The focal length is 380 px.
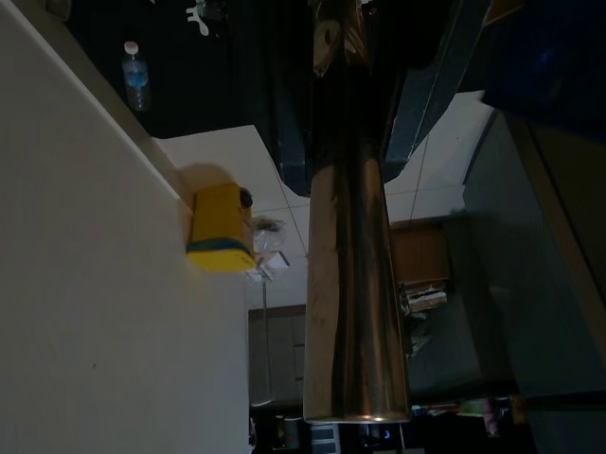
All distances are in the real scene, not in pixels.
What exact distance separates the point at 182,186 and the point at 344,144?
1.171 m

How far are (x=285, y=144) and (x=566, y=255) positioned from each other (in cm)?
93.5

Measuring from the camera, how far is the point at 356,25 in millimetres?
81

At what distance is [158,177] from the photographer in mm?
1046

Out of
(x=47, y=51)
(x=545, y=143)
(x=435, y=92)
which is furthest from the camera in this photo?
(x=545, y=143)

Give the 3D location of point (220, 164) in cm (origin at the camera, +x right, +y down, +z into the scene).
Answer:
(-24.7, -21.2, 113.8)

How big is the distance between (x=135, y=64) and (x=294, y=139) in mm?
863

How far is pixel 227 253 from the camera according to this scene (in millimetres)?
1146

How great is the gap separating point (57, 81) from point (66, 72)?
3.5cm

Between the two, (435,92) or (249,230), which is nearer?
(435,92)

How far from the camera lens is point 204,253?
3.751ft

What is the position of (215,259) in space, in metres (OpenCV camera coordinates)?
(-0.271, 0.079, 1.183)

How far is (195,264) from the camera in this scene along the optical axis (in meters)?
1.215

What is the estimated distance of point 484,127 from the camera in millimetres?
1060

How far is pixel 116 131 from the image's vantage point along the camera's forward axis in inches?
34.89

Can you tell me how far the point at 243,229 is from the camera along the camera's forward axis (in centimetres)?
119.6

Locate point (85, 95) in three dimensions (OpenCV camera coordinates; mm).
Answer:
(-461, -298, 799)

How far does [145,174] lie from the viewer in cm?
98.8

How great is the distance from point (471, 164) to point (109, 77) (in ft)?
3.433

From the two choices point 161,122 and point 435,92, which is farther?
point 161,122

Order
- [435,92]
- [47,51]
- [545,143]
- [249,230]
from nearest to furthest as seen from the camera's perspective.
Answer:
1. [435,92]
2. [47,51]
3. [545,143]
4. [249,230]

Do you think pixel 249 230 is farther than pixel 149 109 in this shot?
Yes

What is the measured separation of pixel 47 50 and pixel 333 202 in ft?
2.869
